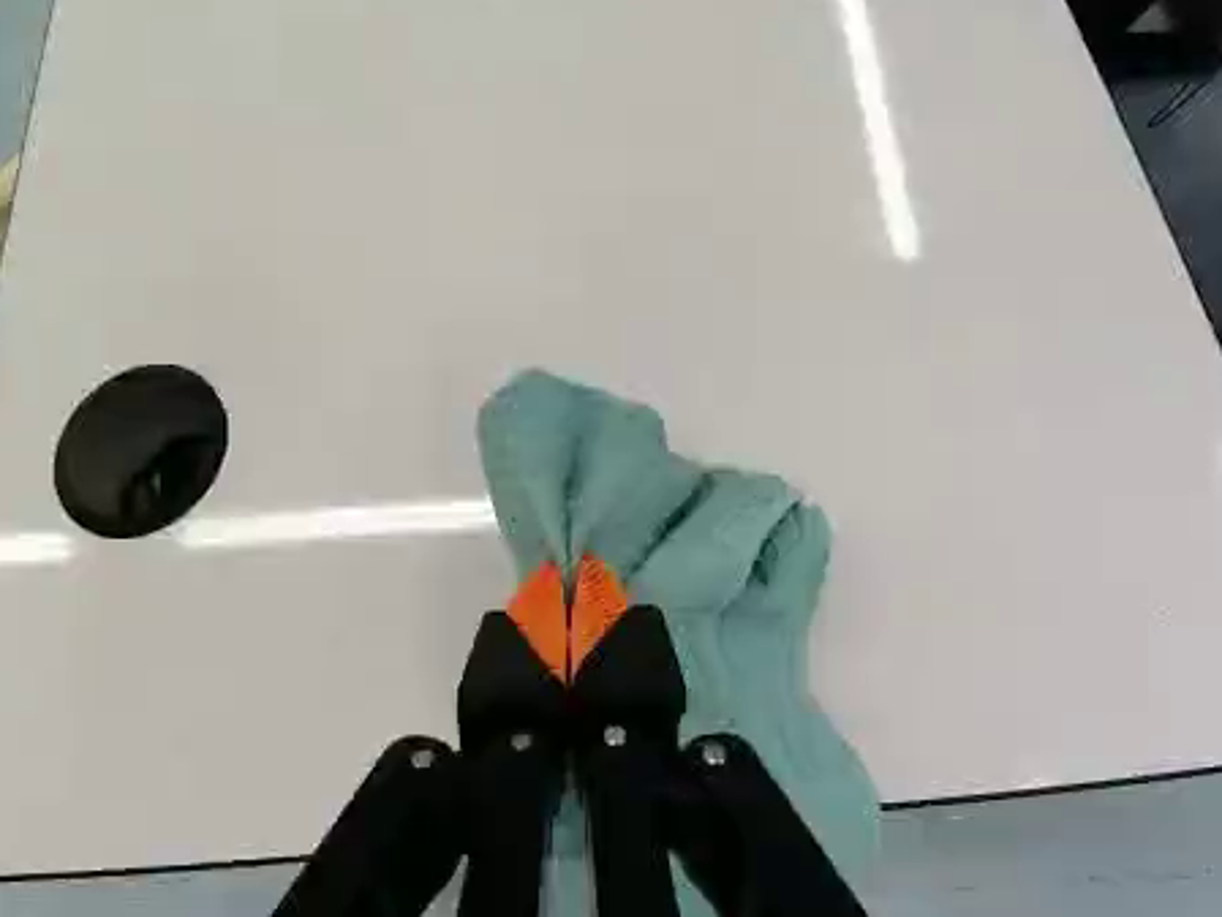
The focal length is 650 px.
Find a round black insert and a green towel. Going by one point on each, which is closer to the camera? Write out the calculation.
Round black insert: at (142, 453), depth ≈ 29.3 cm
Green towel: at (744, 589), depth ≈ 23.3 cm
Comparison: 23.3 < 29.3
Closer: green towel
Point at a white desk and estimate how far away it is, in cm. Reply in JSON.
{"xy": [376, 153], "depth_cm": 34.0}
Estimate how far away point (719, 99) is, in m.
0.334
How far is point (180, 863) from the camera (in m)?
0.237
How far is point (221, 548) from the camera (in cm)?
27.8
